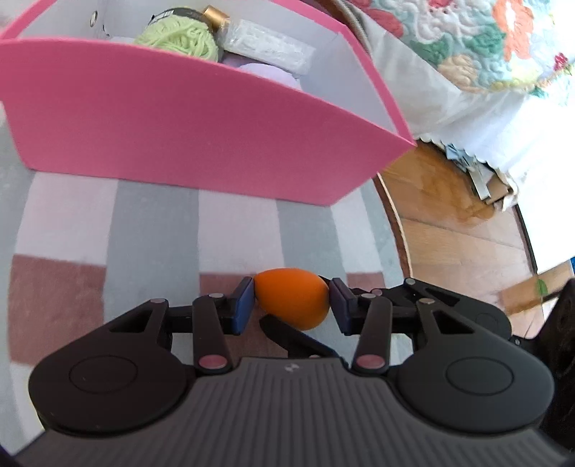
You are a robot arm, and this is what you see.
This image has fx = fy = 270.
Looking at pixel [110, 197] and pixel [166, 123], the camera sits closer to pixel [166, 123].
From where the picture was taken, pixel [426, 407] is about 4.1 cm away.
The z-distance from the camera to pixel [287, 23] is 24.8 cm.
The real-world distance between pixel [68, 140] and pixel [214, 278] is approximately 13.2 cm.
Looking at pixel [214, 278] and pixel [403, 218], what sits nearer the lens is pixel [214, 278].
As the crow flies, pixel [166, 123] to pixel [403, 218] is 31.6 cm.
